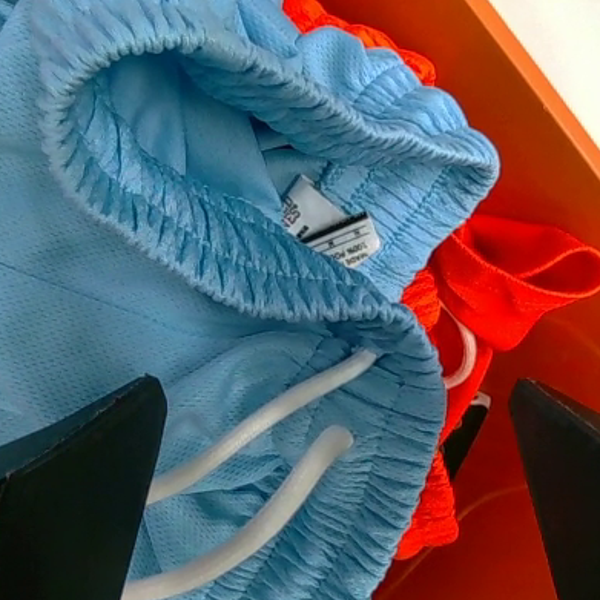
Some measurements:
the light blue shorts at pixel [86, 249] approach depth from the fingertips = 4 cm
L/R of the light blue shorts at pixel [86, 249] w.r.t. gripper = left
